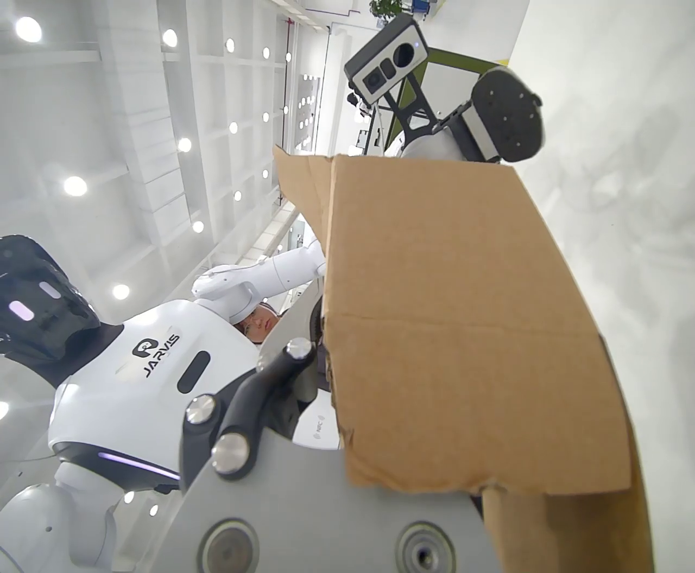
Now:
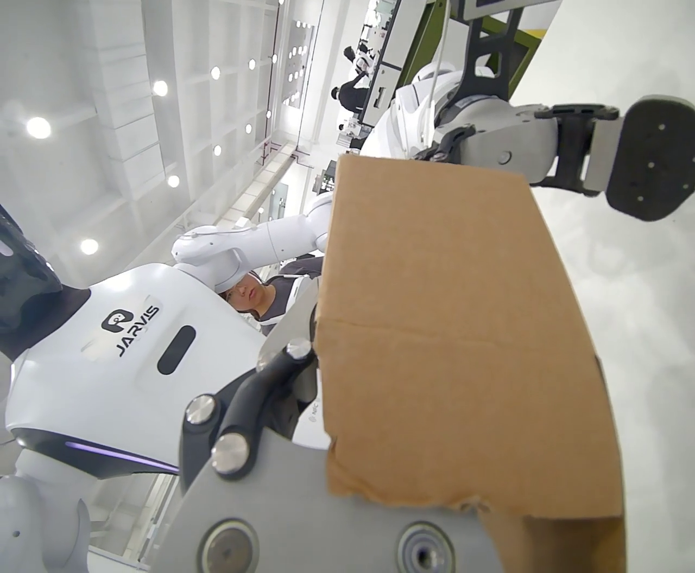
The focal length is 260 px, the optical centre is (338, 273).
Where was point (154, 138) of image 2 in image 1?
[180, 189]
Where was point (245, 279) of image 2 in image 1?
[258, 310]
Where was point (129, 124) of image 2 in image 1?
[158, 178]
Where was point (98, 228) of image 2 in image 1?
[130, 274]
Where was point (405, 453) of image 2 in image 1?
moved
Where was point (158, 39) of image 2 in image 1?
[181, 102]
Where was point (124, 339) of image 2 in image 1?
[150, 363]
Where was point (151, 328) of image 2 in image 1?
[172, 353]
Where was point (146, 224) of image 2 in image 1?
[173, 267]
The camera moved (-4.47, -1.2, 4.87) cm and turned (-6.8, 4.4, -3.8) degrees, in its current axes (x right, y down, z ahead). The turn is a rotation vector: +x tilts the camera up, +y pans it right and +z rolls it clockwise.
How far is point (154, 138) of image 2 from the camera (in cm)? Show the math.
Same point in image 1: (180, 189)
Lens distortion: too large to triangulate
Estimated depth ~ 428.3 cm
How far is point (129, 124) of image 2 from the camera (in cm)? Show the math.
Same point in image 1: (158, 178)
Lens distortion: too large to triangulate
Estimated depth ~ 379.9 cm
